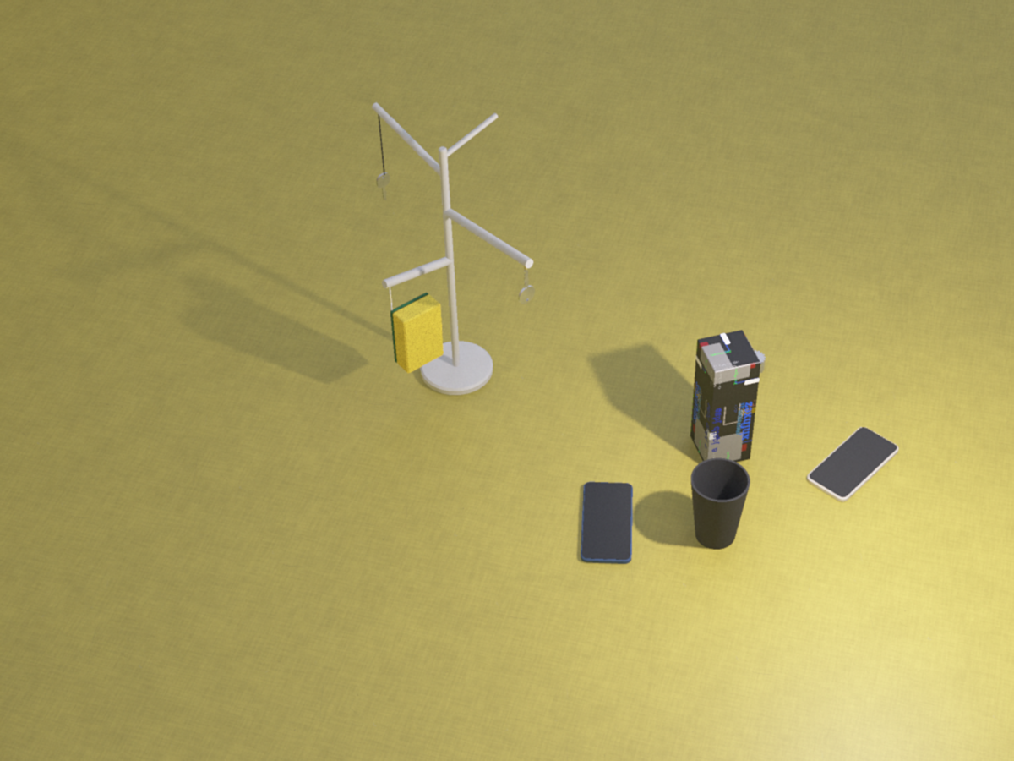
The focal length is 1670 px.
Of the point at 709,294 and the phone at 607,522, the lower depth value goes to the phone at 607,522.
Along the camera's viewing axis, the sponge at 417,332 is 2.41 metres out.
Seen from the camera, the point at 421,365 lies at a depth of 2.46 metres.
The distance separating the cup at 718,500 and the point at 440,333 is roughly 0.49 metres.
The camera is separated from the cup at 718,500 by 2.23 metres.
Along the camera's viewing axis, the point at 412,194 is 2.90 metres out.
A straight line from the sponge at 417,332 to the phone at 607,522 would be 0.39 metres long.
